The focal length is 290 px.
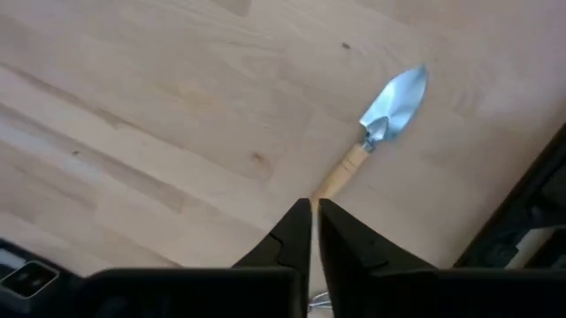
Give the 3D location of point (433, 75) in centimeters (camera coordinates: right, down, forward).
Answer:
(12.9, -7.4, 24.4)

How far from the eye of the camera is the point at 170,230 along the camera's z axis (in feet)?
1.120

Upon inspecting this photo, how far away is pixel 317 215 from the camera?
0.090 metres

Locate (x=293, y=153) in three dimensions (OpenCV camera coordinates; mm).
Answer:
(9, -8, 287)

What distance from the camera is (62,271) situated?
0.383m

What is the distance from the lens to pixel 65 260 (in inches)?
15.23

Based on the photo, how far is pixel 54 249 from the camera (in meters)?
0.384

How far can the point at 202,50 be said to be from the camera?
0.274 m

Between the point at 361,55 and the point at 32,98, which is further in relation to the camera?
the point at 32,98

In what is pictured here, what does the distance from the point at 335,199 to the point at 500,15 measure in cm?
20.7

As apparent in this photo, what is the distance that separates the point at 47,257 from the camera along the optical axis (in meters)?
0.391

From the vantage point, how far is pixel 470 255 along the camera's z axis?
0.881 feet

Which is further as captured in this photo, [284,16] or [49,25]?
[49,25]

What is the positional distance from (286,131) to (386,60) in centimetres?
11.1

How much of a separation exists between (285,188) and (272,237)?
0.226 metres

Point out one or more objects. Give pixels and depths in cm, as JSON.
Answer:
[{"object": "wooden-handled trowel", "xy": [386, 115], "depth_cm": 26.0}]

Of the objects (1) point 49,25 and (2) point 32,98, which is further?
(2) point 32,98

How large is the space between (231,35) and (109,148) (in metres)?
0.191
